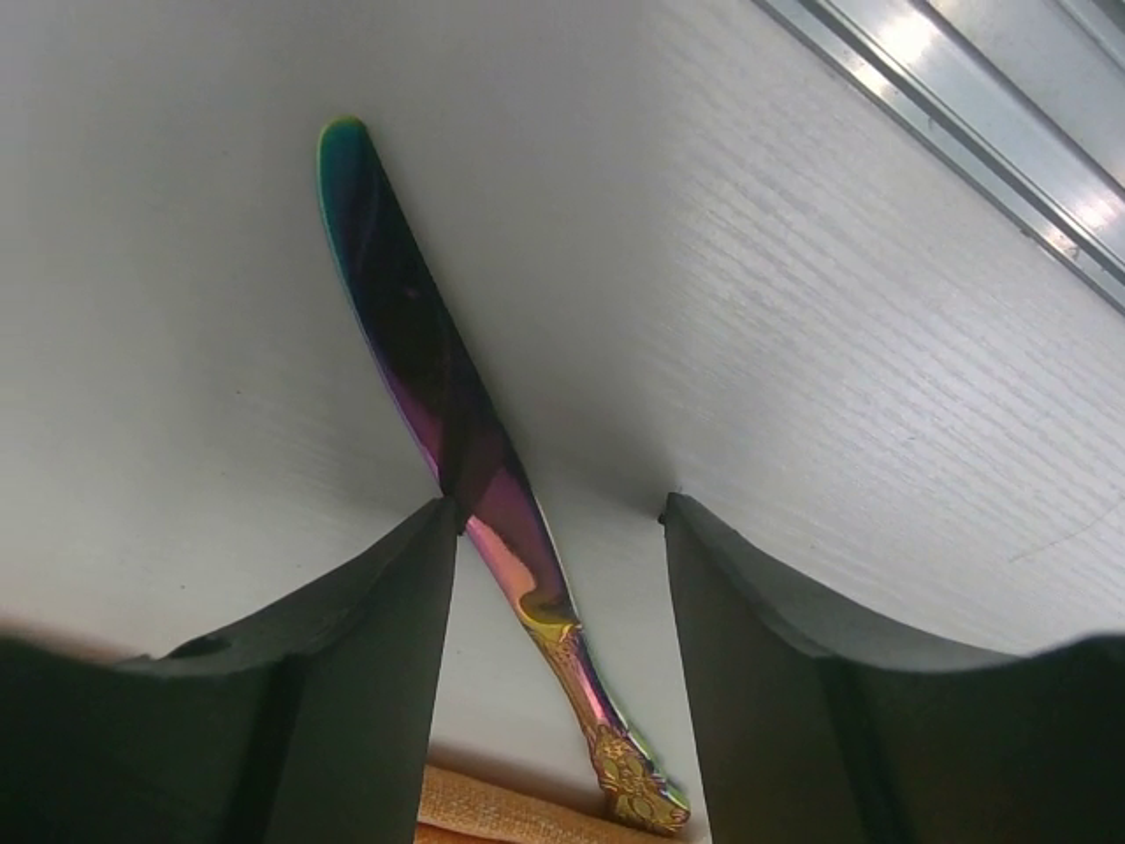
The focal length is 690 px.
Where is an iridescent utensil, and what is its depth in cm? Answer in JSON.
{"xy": [435, 385], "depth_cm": 13.1}
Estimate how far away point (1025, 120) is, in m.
0.11
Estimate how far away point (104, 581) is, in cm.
15.8
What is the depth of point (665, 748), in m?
0.20
